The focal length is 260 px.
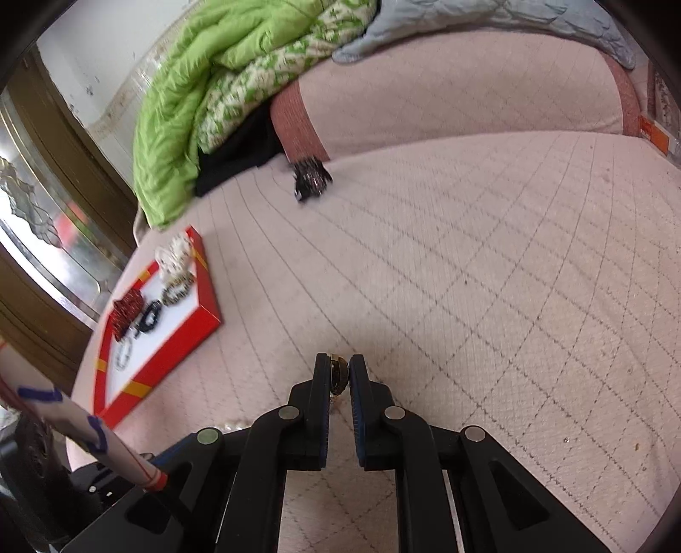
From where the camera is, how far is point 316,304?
22.3 centimetres

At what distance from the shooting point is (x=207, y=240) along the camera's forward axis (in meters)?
0.402

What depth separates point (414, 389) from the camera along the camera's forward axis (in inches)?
5.96

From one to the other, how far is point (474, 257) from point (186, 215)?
0.588m

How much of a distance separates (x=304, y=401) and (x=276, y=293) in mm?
175

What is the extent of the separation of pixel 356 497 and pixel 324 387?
92 millimetres

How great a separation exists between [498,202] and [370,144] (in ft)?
0.898

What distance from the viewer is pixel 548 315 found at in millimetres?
136

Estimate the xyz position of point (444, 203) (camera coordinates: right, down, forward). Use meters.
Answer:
(0.108, -0.090, 0.235)

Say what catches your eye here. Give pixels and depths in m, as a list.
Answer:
- tray (209, 315): 0.234 m

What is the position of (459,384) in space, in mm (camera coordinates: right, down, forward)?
(76, 56, 141)

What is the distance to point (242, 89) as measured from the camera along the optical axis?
363 mm

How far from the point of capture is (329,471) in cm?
13.7

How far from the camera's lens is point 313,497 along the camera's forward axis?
0.128 meters

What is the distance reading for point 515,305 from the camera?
15.2 cm

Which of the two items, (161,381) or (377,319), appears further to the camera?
(161,381)

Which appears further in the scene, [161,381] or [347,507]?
[161,381]
